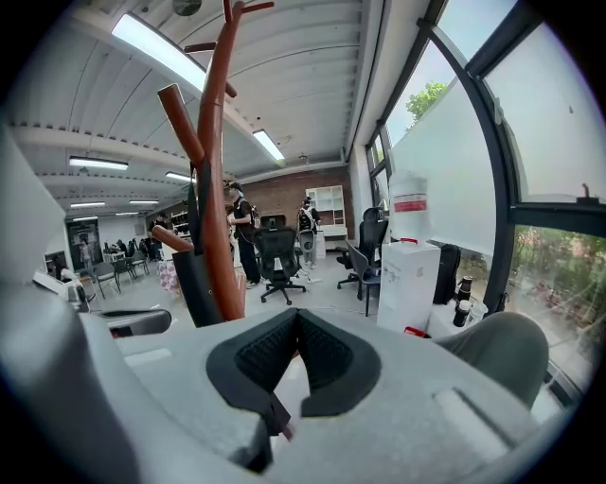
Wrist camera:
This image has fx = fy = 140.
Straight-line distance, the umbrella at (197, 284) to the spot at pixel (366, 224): 1.70 m.
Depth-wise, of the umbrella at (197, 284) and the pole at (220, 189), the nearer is the umbrella.
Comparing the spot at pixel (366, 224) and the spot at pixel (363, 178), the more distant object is the spot at pixel (363, 178).
